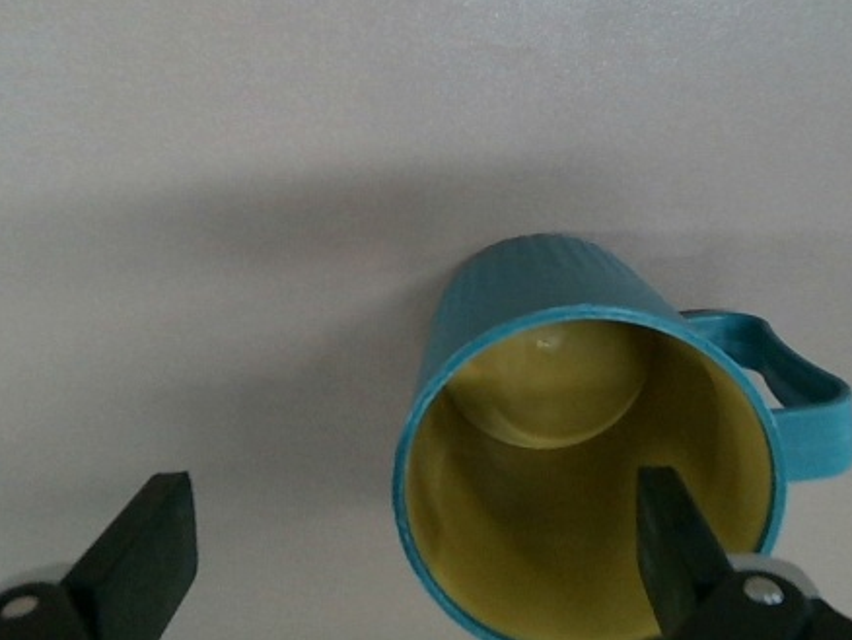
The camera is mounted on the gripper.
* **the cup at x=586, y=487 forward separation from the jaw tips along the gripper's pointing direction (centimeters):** 6
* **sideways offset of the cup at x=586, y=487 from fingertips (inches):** 2 to the right
